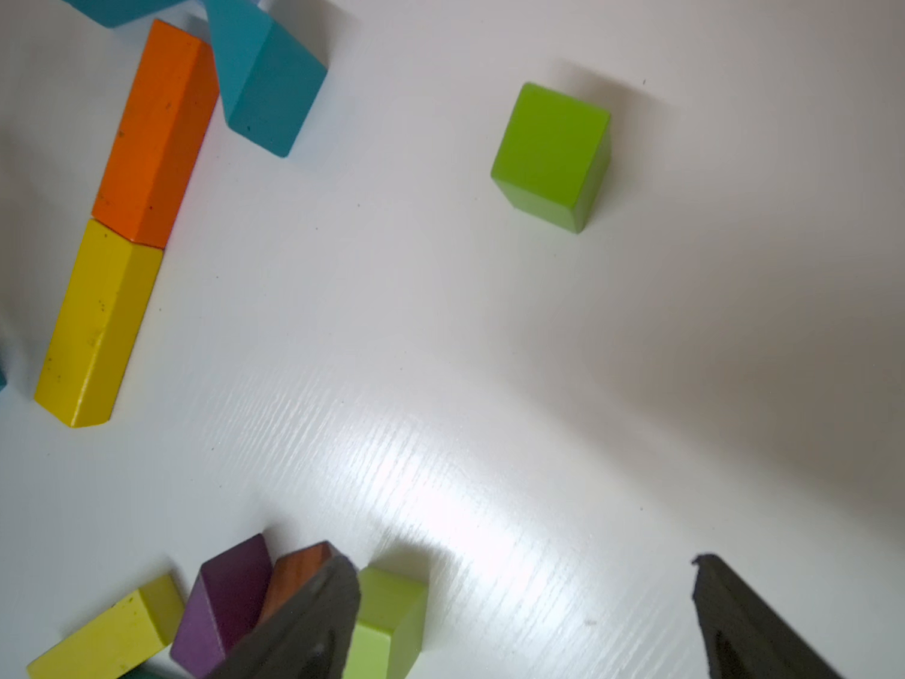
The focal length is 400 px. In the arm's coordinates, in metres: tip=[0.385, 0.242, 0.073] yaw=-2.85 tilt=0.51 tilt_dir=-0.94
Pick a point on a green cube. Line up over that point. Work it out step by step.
Green cube: pixel (554, 153)
Spot straight below the gripper: (544, 496)
Offset right in the picture: about 0.006 m
Offset up in the picture: about 0.110 m
Picture right, in the arm's axes = (cos(yaw), sin(yaw)) = (cos(-2.85), sin(-2.85)) = (-0.958, -0.287)
Picture up, in the arm's axes = (-sin(yaw), cos(yaw)) = (0.287, -0.958)
Move = offset right * picture right + offset up * picture up = 0.006 * (-0.958, -0.287) + 0.110 * (0.287, -0.958) = (0.026, -0.107) m
Goal = tip + move = (0.385, 0.242) + (0.026, -0.107) = (0.411, 0.135) m
Distance to move = sqrt(0.026^2 + (-0.107)^2) = 0.110 m
Already lined up (within 0.02 m)? 0.110 >= 0.02, so no
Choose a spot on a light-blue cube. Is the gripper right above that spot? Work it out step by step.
Light-blue cube: pixel (271, 76)
Spot straight below the gripper: (544, 496)
Offset right in the picture: about -0.106 m
Offset up in the picture: about 0.152 m
Picture right, in the arm's axes = (cos(yaw), sin(yaw)) = (cos(-2.85), sin(-2.85)) = (-0.958, -0.287)
Picture up, in the arm's axes = (-sin(yaw), cos(yaw)) = (0.287, -0.958)
Move = offset right * picture right + offset up * picture up = -0.106 * (-0.958, -0.287) + 0.152 * (0.287, -0.958) = (0.145, -0.115) m
Goal = tip + move = (0.385, 0.242) + (0.145, -0.115) = (0.530, 0.127) m
Distance to move = sqrt(0.145^2 + (-0.115)^2) = 0.185 m
Lined up (within 0.02 m)? 0.185 >= 0.02, so no
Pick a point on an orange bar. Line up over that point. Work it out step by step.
Orange bar: pixel (170, 100)
Spot straight below the gripper: (544, 496)
Offset right in the picture: about -0.165 m
Offset up in the picture: about 0.155 m
Picture right, in the arm's axes = (cos(yaw), sin(yaw)) = (cos(-2.85), sin(-2.85)) = (-0.958, -0.287)
Picture up, in the arm's axes = (-sin(yaw), cos(yaw)) = (0.287, -0.958)
Move = offset right * picture right + offset up * picture up = -0.165 * (-0.958, -0.287) + 0.155 * (0.287, -0.958) = (0.203, -0.101) m
Goal = tip + move = (0.385, 0.242) + (0.203, -0.101) = (0.588, 0.141) m
Distance to move = sqrt(0.203^2 + (-0.101)^2) = 0.227 m
Already lined up (within 0.02 m)? 0.227 >= 0.02, so no
